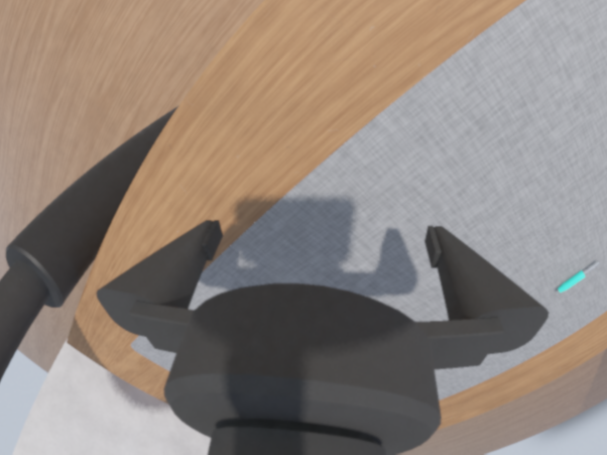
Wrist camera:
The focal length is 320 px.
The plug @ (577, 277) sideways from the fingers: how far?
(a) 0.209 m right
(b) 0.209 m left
a

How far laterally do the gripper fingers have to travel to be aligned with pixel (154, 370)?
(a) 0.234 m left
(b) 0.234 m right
a

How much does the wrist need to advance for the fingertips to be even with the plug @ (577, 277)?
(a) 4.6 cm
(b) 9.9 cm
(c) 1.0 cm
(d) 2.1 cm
a

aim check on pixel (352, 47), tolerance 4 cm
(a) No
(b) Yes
a

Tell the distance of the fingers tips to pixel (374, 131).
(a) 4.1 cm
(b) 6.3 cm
b

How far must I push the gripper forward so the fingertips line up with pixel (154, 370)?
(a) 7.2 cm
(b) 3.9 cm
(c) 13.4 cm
b

